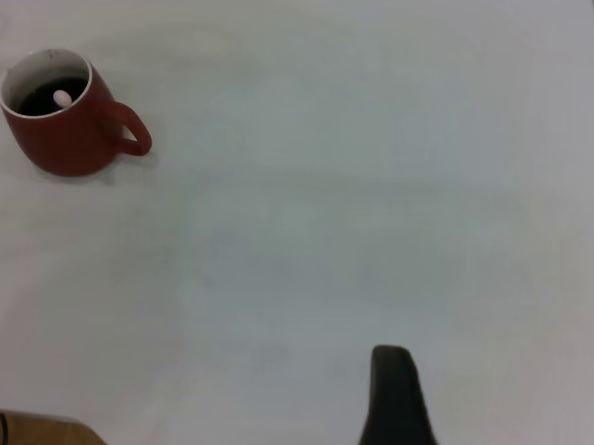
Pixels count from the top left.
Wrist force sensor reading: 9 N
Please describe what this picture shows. A dark red mug stands near the upper left of a pale, mostly bare surface, with a black object at the bottom edge and a brown object in the lower left corner.
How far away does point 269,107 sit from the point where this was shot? 614 millimeters
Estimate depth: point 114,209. 549 millimeters
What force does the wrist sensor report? 9 N
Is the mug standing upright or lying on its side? Upright
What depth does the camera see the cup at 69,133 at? 514 millimeters
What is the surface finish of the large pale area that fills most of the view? Smooth and plain, with faint reflections
